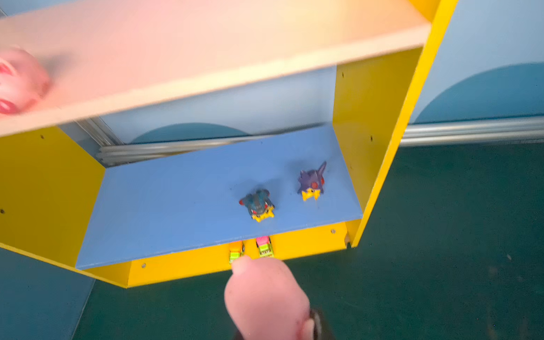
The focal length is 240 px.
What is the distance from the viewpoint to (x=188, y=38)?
0.208 metres

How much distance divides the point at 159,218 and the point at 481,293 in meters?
0.597

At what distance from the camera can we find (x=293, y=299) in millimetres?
83

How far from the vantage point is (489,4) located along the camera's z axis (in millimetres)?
372

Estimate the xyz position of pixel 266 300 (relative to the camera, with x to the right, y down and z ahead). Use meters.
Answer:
(-0.002, 0.043, 0.081)

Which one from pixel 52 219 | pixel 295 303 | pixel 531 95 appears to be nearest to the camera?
pixel 295 303

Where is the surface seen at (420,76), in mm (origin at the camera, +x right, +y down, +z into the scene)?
(121, -70, 190)

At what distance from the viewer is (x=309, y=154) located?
1.482 feet

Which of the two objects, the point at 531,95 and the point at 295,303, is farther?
the point at 531,95

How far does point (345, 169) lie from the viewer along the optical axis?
0.422 meters

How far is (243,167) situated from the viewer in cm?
45.6

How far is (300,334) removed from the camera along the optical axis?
0.077 meters

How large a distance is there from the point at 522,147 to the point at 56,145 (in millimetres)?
988

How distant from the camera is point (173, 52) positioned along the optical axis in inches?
7.87

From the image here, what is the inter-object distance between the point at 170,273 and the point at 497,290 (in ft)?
2.081

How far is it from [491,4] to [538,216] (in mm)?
405

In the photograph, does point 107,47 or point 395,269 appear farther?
point 395,269

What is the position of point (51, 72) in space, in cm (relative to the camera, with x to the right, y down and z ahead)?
(-18.7, -7.7, 21.2)

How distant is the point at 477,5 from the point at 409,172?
12.29 inches

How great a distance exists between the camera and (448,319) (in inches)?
15.48

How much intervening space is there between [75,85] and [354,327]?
49.4cm

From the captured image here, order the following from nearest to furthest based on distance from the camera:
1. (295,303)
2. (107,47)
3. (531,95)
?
(295,303) < (107,47) < (531,95)

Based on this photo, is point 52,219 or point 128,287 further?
point 128,287
